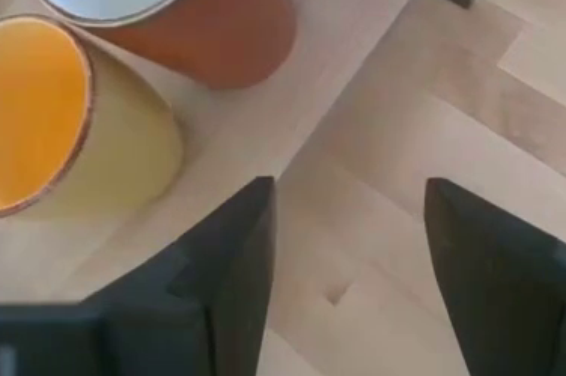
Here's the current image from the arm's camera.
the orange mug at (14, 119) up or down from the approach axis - Down
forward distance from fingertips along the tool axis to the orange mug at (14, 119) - 5.0 inches
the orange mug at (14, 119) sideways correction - Left by 6.3 inches
